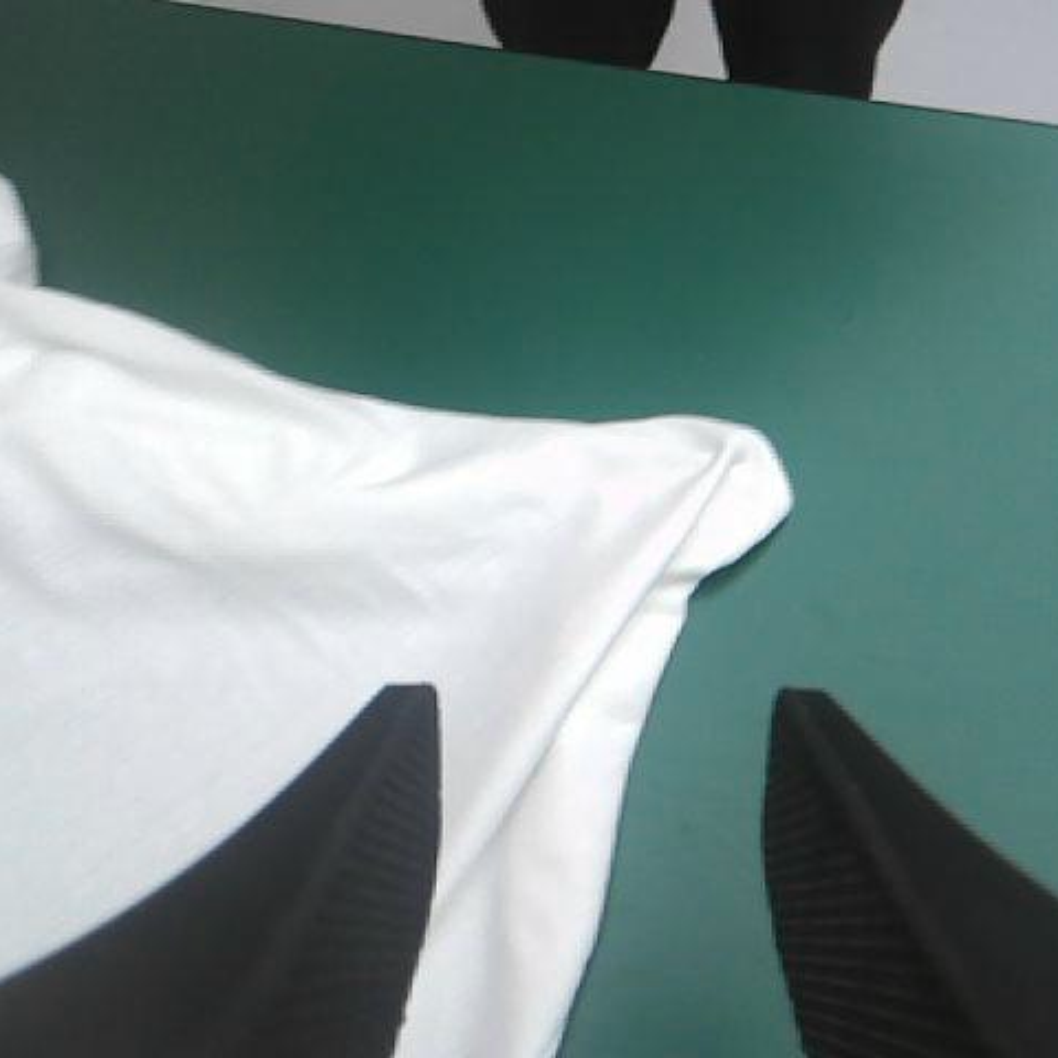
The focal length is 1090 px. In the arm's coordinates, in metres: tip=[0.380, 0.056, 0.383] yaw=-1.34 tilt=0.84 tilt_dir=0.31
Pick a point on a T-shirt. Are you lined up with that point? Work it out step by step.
T-shirt: at (219, 574)
Spot straight below the gripper: (649, 961)
Error right in the image ≈ -0.183 m
Error up in the image ≈ 0.148 m
Image right, in the arm's axes = (cos(yaw), sin(yaw)) = (cos(-1.34), sin(-1.34)) = (0.229, -0.973)
Image up, in the arm's axes = (-sin(yaw), cos(yaw)) = (0.973, 0.229)
Move = error right * image right + error up * image up = -0.183 * (0.229, -0.973) + 0.148 * (0.973, 0.229) = (0.102, 0.212) m
Goal = tip + move = (0.380, 0.056) + (0.102, 0.212) = (0.482, 0.268) m
Distance to move = sqrt(0.102^2 + 0.212^2) = 0.235 m
Lined up (within 0.02 m)? 0.235 >= 0.02, so no
